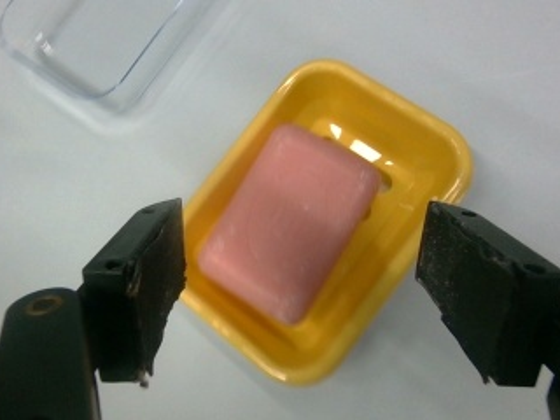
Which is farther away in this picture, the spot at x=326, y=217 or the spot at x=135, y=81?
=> the spot at x=135, y=81
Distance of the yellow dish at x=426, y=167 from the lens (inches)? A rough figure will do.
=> about 7 in
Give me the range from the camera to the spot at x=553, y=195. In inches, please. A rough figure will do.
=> about 7 in
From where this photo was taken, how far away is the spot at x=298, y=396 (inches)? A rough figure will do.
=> about 7 in
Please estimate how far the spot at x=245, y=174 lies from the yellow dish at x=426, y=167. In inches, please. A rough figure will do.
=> about 3 in
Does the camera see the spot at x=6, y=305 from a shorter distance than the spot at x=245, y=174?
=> no
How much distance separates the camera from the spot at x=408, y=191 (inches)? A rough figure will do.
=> about 7 in
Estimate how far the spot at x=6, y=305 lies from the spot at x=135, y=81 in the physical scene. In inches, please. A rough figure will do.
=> about 6 in
